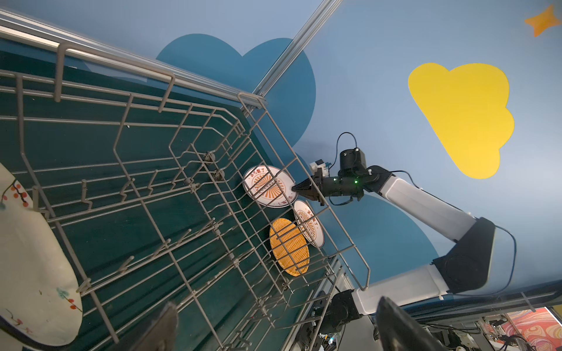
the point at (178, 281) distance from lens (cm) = 35.8
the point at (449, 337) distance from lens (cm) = 68.5
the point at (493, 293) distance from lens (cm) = 61.0
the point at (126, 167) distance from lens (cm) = 38.0
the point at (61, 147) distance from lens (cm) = 32.4
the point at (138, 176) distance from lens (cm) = 38.9
